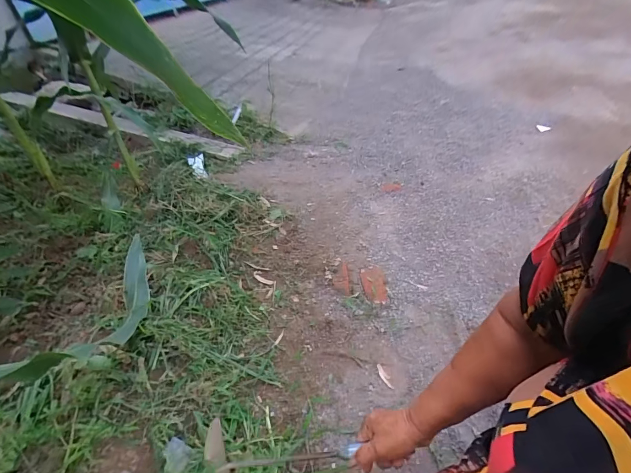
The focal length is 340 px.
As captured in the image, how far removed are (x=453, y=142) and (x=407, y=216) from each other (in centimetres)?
60.3

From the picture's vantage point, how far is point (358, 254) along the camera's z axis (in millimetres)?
976

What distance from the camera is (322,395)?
69.1 centimetres

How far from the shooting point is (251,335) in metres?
0.780

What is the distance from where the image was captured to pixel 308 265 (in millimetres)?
972

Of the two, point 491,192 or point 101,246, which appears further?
point 491,192

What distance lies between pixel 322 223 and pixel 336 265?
0.670 feet

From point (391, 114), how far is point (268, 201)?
1.034 metres

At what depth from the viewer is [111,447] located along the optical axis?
0.569m

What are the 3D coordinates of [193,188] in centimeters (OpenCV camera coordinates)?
(-40.2, -15.9, 111.7)

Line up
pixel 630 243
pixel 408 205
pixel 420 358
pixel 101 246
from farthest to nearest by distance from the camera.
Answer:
pixel 408 205, pixel 101 246, pixel 420 358, pixel 630 243

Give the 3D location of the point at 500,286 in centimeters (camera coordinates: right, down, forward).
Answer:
(45.4, 12.3, 83.3)

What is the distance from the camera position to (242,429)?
635 mm

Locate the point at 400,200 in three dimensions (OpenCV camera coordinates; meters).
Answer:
(0.291, -0.124, 1.157)

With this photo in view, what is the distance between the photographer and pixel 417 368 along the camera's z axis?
703 mm

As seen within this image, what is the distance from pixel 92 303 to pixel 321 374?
58.0 cm

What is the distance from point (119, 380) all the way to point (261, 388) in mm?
271

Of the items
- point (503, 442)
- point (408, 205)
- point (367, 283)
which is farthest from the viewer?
point (408, 205)

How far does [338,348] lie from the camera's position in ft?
2.507

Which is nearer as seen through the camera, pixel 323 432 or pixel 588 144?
pixel 323 432

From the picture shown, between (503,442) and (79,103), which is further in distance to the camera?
(79,103)

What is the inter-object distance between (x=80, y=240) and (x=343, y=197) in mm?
858

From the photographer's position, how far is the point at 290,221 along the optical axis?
1.129m
